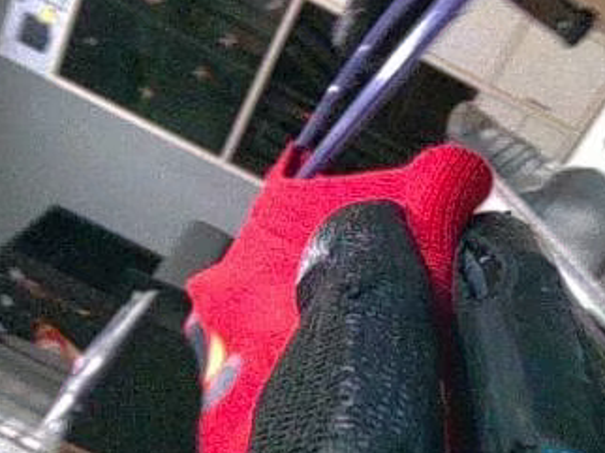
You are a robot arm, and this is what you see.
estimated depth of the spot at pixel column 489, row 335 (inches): 2.6
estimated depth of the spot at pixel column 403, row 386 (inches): 2.4
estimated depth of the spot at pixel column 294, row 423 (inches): 2.5
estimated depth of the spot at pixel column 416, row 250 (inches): 3.1
